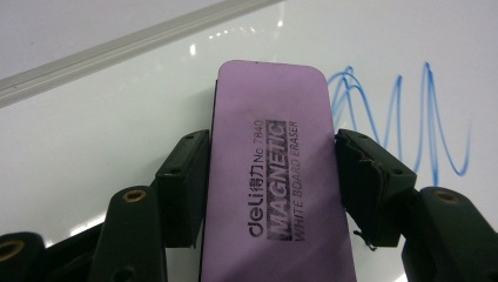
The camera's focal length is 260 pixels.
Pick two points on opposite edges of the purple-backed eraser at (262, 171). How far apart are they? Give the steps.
Real span: about 4.2 cm
Endpoints: (210, 171), (336, 171)
Span in pixels = 336 - 210 = 126 px
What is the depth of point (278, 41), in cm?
16.4
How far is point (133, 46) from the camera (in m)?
0.152
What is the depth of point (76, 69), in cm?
14.2
